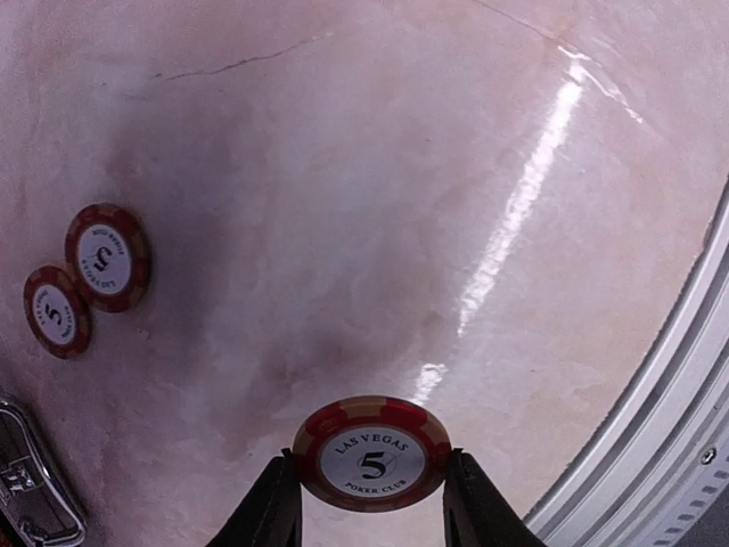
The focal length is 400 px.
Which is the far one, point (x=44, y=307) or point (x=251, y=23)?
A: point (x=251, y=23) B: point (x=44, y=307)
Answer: B
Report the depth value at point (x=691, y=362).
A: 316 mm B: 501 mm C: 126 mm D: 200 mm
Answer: C
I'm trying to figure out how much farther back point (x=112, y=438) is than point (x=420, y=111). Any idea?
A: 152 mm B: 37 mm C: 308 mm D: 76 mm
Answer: B
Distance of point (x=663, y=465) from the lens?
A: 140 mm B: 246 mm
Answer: A
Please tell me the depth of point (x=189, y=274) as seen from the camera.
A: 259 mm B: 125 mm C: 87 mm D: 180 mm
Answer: B
